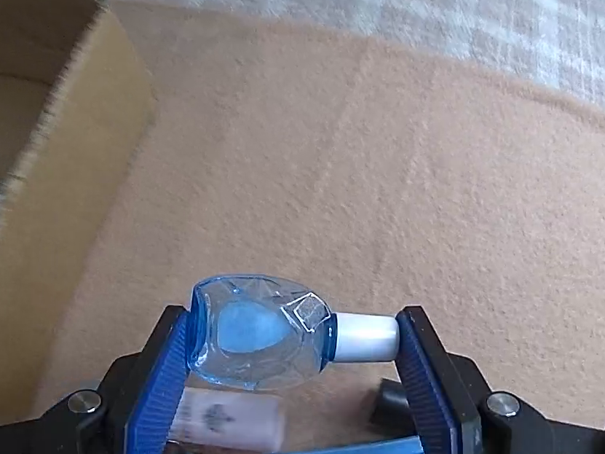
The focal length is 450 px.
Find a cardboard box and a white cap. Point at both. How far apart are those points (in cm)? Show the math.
Cardboard box: pixel (33, 82), depth ~ 21.5 cm
White cap: pixel (360, 336), depth ~ 10.9 cm
Difference across the image ~ 19.0 cm
Depth difference = 21.5 - 10.9 = 10.6 cm
Straight-line distance = sqrt(difference across the image**2 + depth difference**2) = sqrt(19.0**2 + 10.6**2) = 21.8 cm
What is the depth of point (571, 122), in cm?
17.9
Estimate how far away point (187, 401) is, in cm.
13.4
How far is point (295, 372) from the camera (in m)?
0.111
